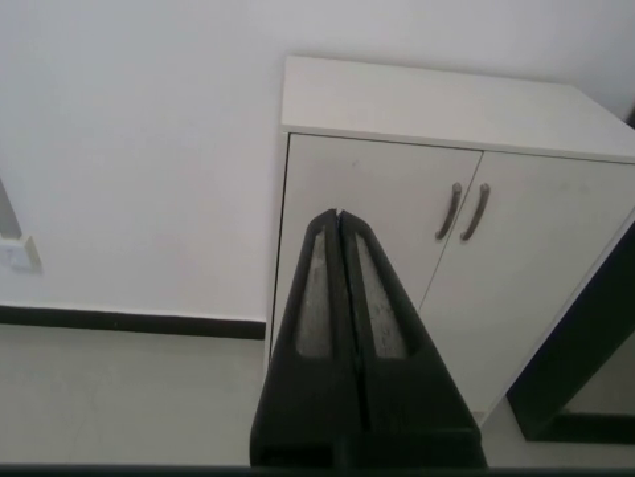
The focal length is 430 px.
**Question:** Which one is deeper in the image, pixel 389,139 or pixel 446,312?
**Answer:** Pixel 446,312.

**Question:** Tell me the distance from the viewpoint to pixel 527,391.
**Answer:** 106.7 cm.

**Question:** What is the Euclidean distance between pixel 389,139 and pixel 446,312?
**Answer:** 35.5 cm.

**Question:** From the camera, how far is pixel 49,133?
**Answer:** 79.9 cm.

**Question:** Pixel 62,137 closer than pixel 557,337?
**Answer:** Yes.

